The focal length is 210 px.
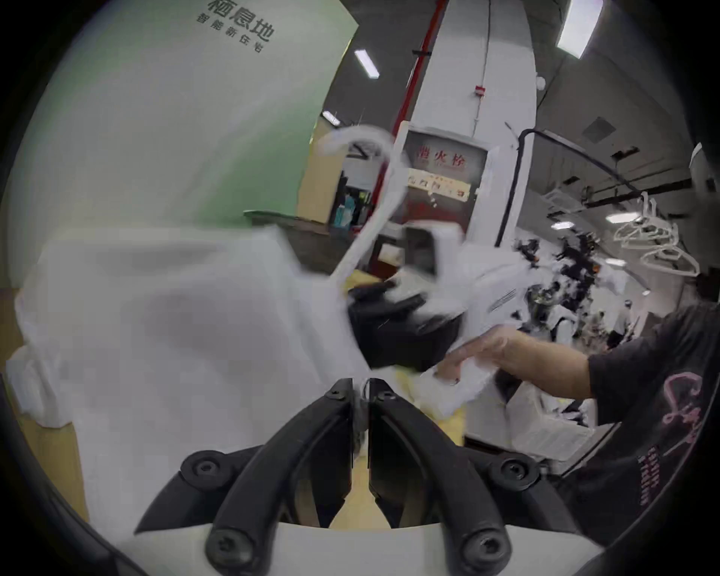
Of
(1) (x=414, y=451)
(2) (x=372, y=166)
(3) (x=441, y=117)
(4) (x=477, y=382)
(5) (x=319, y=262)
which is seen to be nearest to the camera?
(1) (x=414, y=451)

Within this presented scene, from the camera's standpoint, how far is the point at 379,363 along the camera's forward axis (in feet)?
0.45

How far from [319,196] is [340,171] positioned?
262 mm

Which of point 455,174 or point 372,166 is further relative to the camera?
point 372,166

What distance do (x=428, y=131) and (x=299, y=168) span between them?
38.05 inches

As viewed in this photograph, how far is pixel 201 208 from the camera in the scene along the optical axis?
511 millimetres

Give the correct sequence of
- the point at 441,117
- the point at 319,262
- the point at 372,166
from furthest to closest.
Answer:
the point at 372,166 → the point at 441,117 → the point at 319,262

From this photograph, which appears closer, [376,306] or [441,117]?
[376,306]

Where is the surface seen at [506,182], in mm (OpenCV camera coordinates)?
(1049, -766, 1180)

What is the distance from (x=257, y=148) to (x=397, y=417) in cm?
85.0

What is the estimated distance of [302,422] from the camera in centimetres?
6.9

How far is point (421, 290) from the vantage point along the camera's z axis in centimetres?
15.0

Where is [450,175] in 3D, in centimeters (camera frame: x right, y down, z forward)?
(57.5, -72.9, 116.6)

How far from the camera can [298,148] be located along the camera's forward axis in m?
0.76

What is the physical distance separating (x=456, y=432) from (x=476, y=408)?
1410mm

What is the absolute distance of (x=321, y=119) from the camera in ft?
2.68

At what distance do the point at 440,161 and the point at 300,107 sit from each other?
930 mm

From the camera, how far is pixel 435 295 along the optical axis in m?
0.14

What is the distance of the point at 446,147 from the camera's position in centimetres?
112.8

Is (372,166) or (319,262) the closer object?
(319,262)

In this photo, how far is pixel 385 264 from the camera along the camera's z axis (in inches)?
57.11

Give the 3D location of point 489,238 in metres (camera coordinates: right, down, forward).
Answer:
(0.918, -0.359, 1.314)

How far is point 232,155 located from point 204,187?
14.1cm
